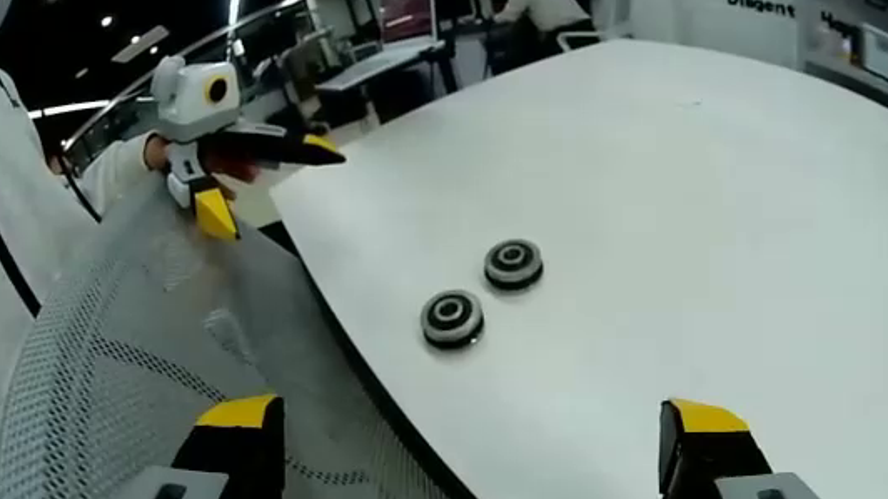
> In the real world, how wide is the small metal wheel near 453,317?
1.6 inches
> please estimate depth for the small metal wheel near 453,317
8.8 inches
